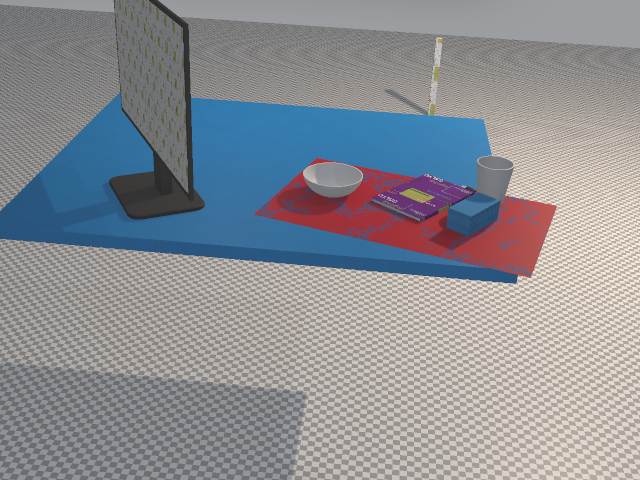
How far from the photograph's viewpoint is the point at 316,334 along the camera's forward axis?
2614mm

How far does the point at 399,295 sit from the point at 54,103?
2.473m

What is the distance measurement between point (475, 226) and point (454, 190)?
0.195 m

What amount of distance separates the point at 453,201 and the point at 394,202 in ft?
0.448

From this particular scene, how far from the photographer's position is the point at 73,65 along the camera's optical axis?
16.432 ft

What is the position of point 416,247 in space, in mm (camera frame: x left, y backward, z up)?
(-198, -1689, -15)

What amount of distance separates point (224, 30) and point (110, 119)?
382.8 centimetres

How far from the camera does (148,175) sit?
1921mm

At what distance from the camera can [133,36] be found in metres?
1.775

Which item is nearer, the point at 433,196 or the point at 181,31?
the point at 181,31

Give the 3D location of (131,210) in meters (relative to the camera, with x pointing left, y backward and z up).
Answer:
(0.402, -1.758, 0.063)

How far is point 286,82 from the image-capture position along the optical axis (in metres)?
4.898

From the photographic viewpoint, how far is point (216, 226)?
1732 millimetres

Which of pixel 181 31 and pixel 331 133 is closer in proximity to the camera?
pixel 181 31

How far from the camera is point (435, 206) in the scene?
6.045ft

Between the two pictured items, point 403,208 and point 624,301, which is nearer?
point 403,208

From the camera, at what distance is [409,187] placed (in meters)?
1.927
